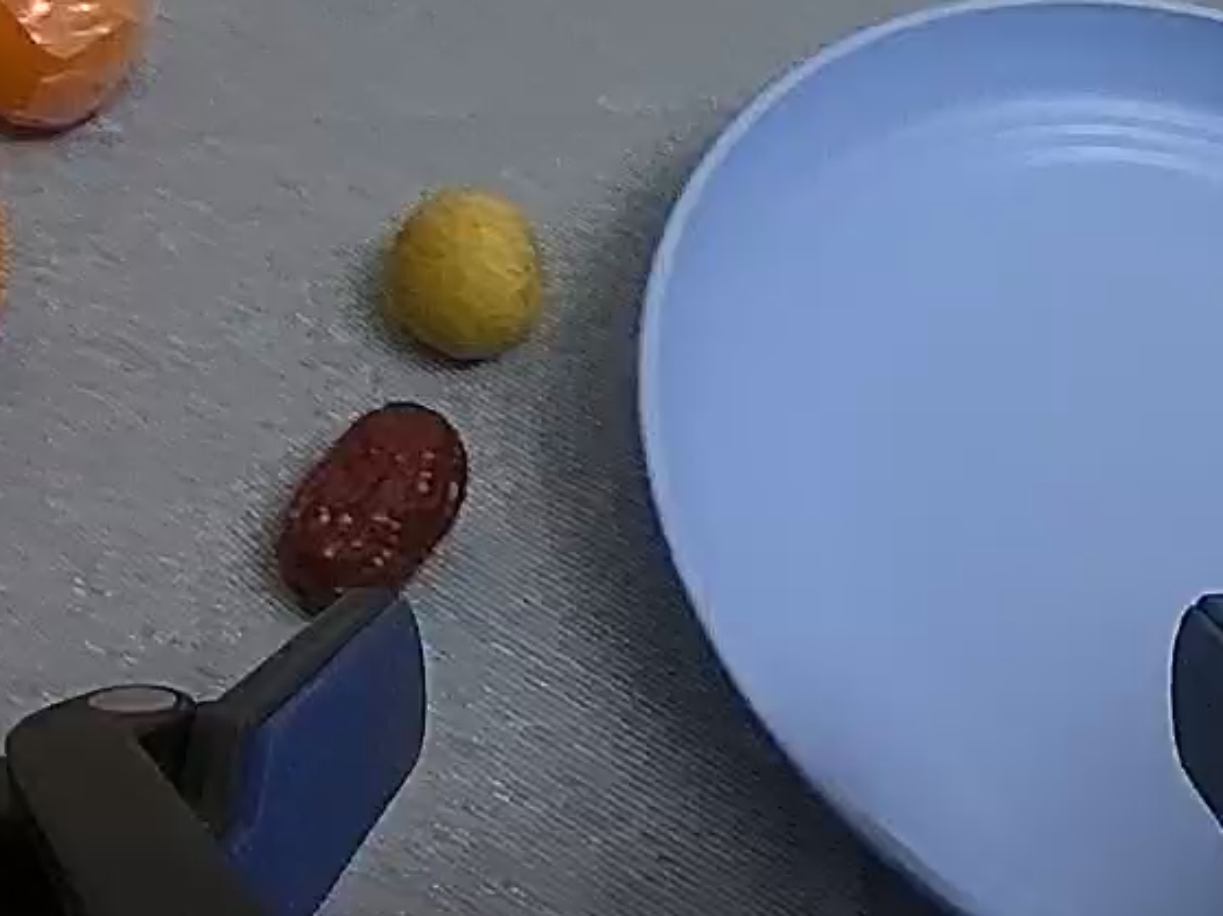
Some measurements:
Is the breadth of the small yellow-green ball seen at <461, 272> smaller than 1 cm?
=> No.
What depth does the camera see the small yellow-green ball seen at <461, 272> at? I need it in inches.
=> 10 in.
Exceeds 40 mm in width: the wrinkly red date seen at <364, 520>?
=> No.
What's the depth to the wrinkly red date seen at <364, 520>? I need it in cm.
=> 22 cm.
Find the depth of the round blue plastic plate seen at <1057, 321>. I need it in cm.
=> 29 cm.
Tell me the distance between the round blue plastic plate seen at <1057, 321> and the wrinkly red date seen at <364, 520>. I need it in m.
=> 0.13 m.
